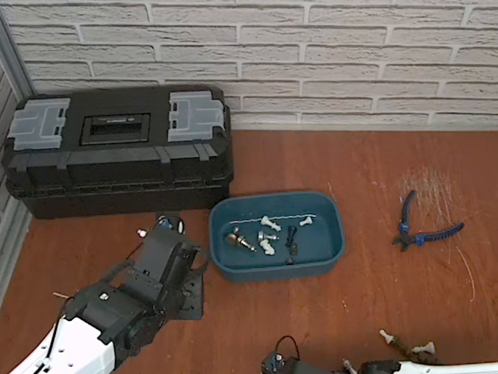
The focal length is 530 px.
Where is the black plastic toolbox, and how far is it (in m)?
(100, 152), 0.941 m
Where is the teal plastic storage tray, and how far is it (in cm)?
(257, 238), 102.4 cm
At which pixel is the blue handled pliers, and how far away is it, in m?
(404, 238), 1.032 m
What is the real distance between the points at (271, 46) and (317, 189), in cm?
31.3
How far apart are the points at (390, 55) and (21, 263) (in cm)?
84.8
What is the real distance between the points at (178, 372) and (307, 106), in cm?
64.5
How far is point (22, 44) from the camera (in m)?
1.097
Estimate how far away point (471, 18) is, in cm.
105.3
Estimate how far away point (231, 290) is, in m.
0.976
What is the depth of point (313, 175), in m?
1.152
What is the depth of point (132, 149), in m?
0.951
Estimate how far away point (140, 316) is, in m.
0.562
